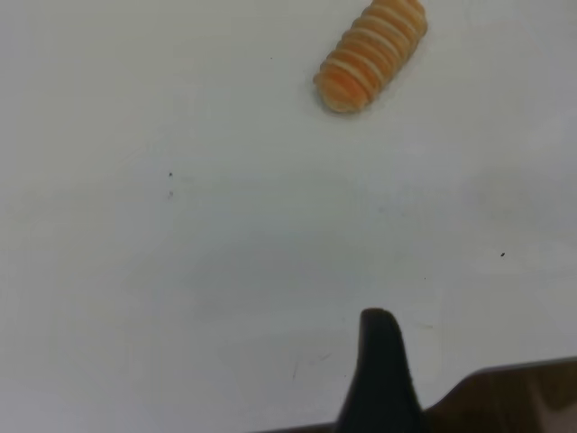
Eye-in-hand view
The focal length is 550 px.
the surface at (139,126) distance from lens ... 0.528 m
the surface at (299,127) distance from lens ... 0.523 m
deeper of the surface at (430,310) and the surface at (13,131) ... The surface at (13,131)
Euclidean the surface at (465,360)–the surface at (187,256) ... 0.236 m
